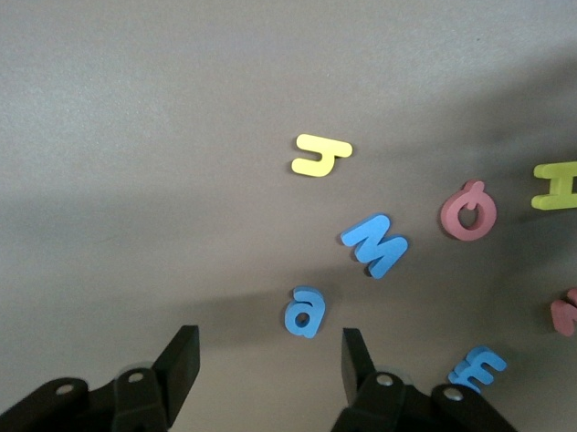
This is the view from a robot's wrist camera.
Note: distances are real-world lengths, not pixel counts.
- point <122, 301> to point <50, 401> dist: 15 cm.
- measured depth of point <410, 26>: 20 cm.
- est. distance point <13, 25> to point <410, 26>: 22 cm.
- depth of point <561, 209>: 23 cm.
- range point <66, 237> to point <561, 209>: 32 cm.
